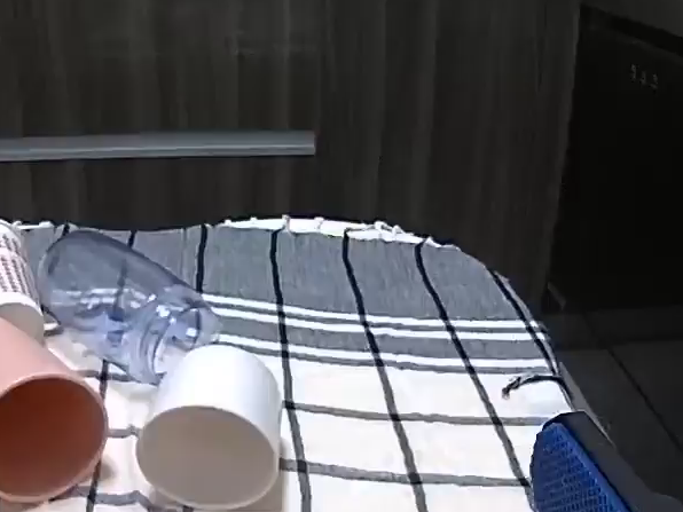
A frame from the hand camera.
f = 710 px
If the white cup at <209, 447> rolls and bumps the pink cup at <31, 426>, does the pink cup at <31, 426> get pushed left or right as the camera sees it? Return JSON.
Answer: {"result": "left"}
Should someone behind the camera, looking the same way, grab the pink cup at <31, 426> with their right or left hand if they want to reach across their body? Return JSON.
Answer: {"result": "right"}
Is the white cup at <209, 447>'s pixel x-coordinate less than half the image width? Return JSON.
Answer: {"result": "yes"}
